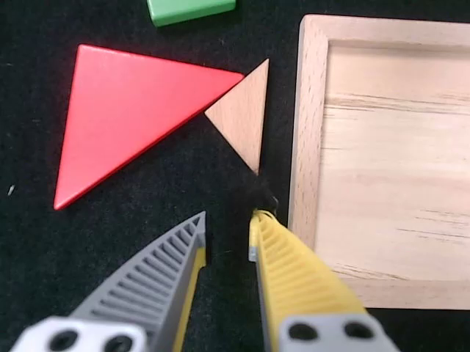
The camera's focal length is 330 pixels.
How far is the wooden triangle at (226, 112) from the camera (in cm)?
13.9
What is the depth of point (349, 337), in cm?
7.2
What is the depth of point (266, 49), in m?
0.142
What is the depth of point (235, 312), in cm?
14.6
